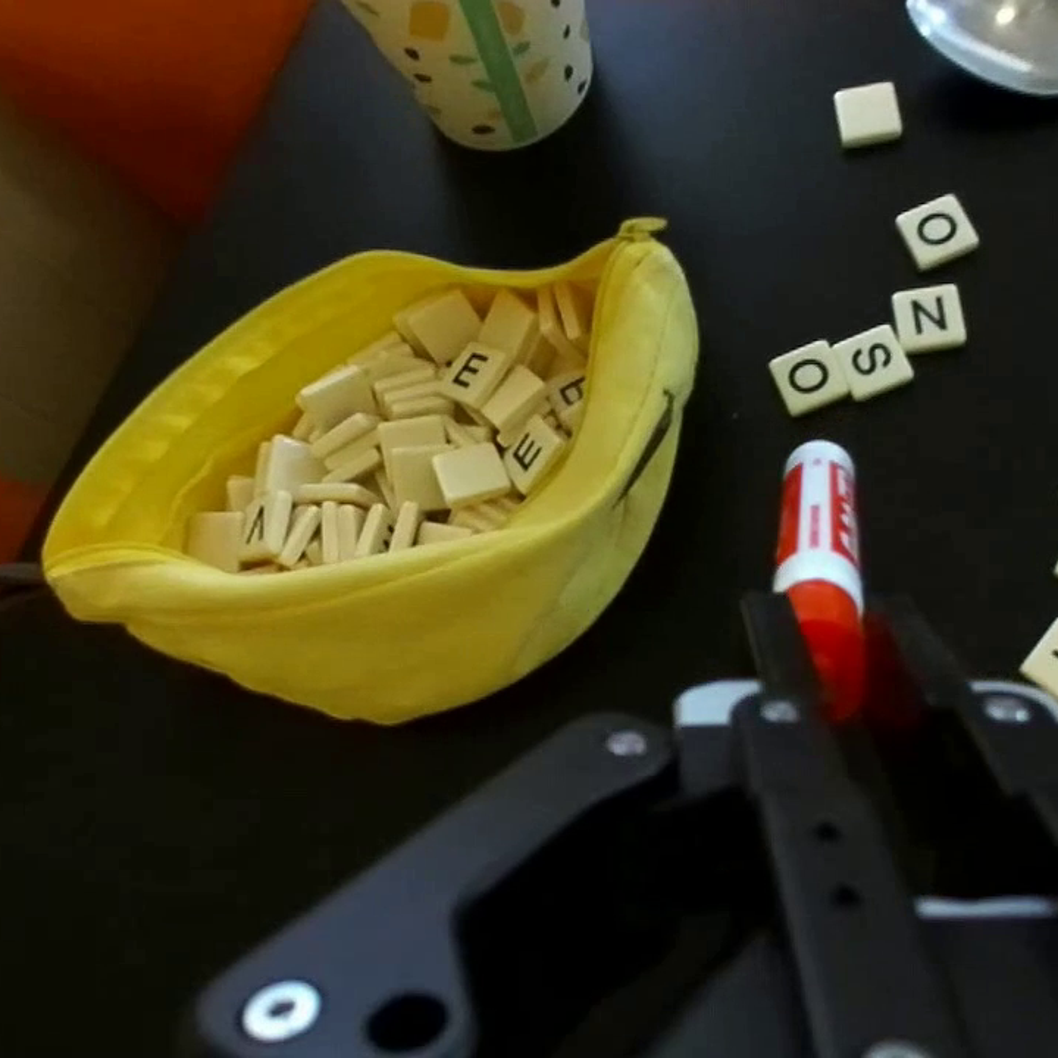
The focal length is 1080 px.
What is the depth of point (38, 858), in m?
0.33
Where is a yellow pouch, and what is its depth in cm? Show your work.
Position in the image: (460, 617)
Edges: (45, 531), (678, 450)
Apparent span = √((678 − 45)² + (531 − 450)²) = 638 px
Physical span ≈ 17.1 cm
Depth = focal length × physical span / apparent span = 1080 × 17.1 / 638 = 28.9 cm
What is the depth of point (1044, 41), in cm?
33.0
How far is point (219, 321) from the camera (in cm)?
37.1
